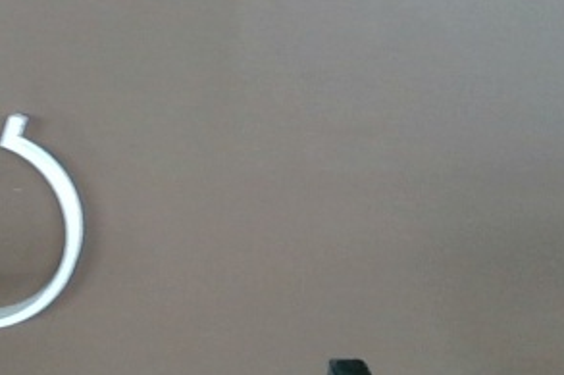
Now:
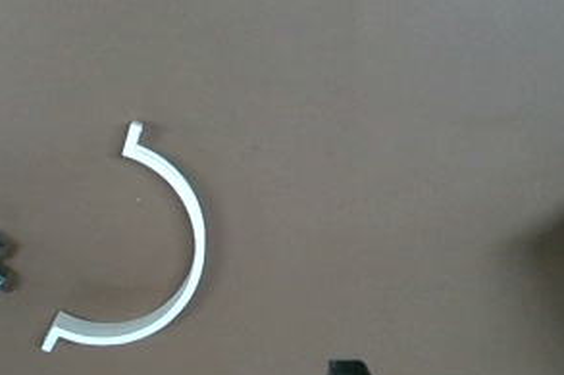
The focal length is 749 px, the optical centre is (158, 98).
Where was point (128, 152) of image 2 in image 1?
[7, 144]
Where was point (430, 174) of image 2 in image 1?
[297, 179]
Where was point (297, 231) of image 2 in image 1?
[169, 228]
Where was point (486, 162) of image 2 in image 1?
[350, 171]
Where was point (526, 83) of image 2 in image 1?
[391, 98]
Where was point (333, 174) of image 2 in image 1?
[206, 174]
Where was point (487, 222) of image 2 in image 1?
[349, 227]
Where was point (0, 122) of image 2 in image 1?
out of view
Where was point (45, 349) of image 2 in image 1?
out of view
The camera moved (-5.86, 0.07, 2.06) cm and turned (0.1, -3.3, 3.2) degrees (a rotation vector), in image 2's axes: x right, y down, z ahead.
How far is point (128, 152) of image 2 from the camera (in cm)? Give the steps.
Match in image 1: (7, 144)
Lens distortion: small
Without the rotation = (7, 144) rotated by (-0.1, 3.3, -3.2) degrees = (54, 152)
Parallax in x = 54 - 128 = -74 px
Pixels from centre = 54 - 158 = -104 px
Depth = (focal length * move right - pixels from centre * move ahead) / parallax = (749 * (-5.86) - (-104) * 2.06) / (-74) = (-4389.14 - (-214.24)) / (-74) = -4174.9 / (-74) = 56.4 cm
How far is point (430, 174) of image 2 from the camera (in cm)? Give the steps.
Match in image 1: (297, 179)
Lens distortion: small
Without the rotation = (297, 179) rotated by (-0.1, 3.3, -3.2) degrees = (347, 172)
Parallax in x = 347 - 430 = -83 px
Pixels from centre = 347 - 158 = 189 px
Depth = (focal length * move right - pixels from centre * move ahead) / parallax = (749 * (-5.86) - 189 * 2.06) / (-83) = (-4389.14 - 389.34) / (-83) = -4778.48 / (-83) = 57.6 cm
